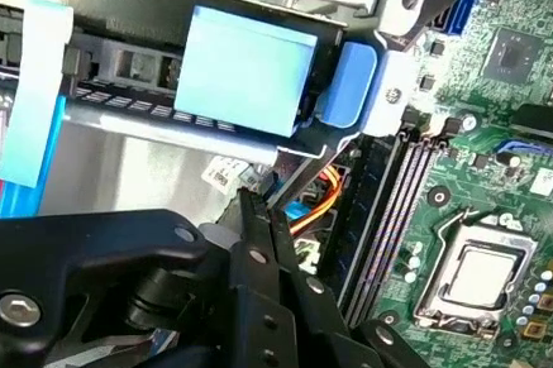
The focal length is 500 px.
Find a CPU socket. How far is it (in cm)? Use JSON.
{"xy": [484, 257], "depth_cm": 27.0}
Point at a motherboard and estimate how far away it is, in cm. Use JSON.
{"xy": [495, 290], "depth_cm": 27.6}
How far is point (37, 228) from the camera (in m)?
0.10
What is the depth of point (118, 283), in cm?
11.2
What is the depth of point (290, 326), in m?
0.10
